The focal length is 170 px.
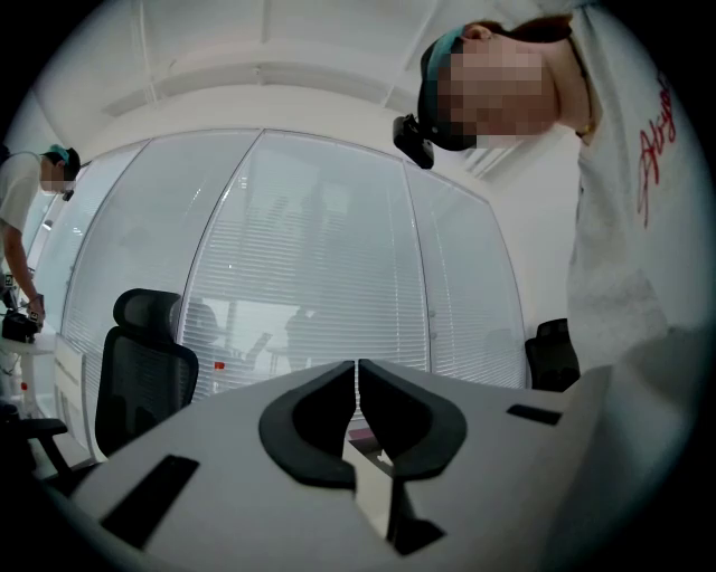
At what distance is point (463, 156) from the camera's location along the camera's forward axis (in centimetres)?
161.5

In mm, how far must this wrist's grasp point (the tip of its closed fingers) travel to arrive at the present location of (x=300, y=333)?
582

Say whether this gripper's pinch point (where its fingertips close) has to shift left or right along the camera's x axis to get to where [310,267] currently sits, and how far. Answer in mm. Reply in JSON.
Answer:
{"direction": "left", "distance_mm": 205}

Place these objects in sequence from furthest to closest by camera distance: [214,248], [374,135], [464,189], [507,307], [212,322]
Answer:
[464,189]
[374,135]
[507,307]
[214,248]
[212,322]

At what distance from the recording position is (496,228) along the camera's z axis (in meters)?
1.325

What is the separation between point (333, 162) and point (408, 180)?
55.0cm

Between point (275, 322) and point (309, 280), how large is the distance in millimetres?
216

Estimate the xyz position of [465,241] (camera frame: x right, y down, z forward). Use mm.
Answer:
(800, -307, 1087)

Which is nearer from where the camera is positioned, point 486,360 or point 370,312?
point 370,312

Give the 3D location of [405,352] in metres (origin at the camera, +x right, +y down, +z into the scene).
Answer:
(0.227, 0.316, 0.726)

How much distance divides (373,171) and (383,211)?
13.89 inches

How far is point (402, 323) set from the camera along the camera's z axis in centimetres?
76.4

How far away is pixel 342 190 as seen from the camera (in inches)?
34.88

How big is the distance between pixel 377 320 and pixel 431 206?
908 millimetres

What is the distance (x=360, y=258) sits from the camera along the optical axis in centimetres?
79.6

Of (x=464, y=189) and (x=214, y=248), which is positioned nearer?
(x=214, y=248)

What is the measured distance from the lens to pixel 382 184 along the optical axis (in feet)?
3.262

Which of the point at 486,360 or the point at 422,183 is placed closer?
the point at 486,360

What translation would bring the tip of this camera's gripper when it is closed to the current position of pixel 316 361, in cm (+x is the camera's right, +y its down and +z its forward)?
(-16.3, 24.9, 50.4)

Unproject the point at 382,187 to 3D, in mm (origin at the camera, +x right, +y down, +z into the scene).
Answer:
(166, -620, 988)

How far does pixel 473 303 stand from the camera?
0.943m

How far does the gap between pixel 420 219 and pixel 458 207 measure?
519 millimetres

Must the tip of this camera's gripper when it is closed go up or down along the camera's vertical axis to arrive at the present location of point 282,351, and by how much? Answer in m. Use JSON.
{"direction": "down", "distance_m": 0.205}

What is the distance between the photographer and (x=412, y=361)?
2.367 ft

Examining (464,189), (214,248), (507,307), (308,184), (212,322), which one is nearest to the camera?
(212,322)

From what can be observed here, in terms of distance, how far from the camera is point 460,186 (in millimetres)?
1321

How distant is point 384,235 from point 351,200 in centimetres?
26.7
